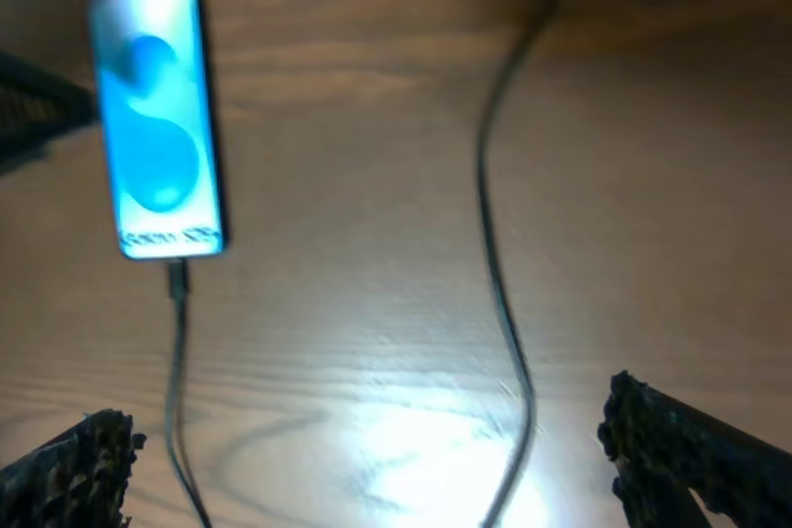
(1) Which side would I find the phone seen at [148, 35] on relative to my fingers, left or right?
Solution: For the phone seen at [148, 35], it's left.
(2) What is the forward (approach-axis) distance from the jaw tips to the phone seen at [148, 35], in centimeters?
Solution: Looks like 22.7 centimeters.
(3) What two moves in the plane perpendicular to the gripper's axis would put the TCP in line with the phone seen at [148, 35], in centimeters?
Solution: It's 11.6 centimeters left and 7.7 centimeters up in the gripper's frame.
